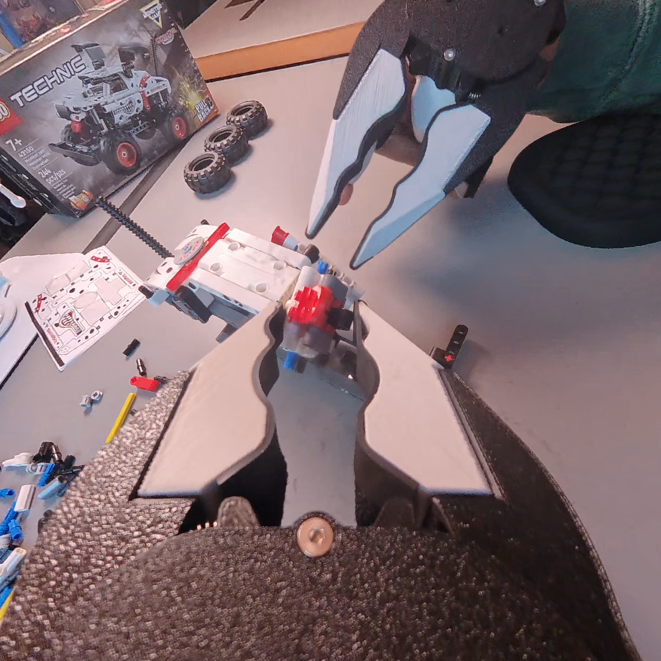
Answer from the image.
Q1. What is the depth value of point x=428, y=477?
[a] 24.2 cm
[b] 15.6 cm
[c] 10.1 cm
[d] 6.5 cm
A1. [d] 6.5 cm

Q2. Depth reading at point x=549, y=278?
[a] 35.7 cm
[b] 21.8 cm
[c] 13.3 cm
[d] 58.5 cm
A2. [b] 21.8 cm

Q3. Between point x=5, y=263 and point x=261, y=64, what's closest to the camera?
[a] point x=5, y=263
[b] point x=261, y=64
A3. [a] point x=5, y=263

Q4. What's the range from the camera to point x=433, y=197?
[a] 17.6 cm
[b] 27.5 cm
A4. [a] 17.6 cm

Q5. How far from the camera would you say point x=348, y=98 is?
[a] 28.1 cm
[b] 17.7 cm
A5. [b] 17.7 cm

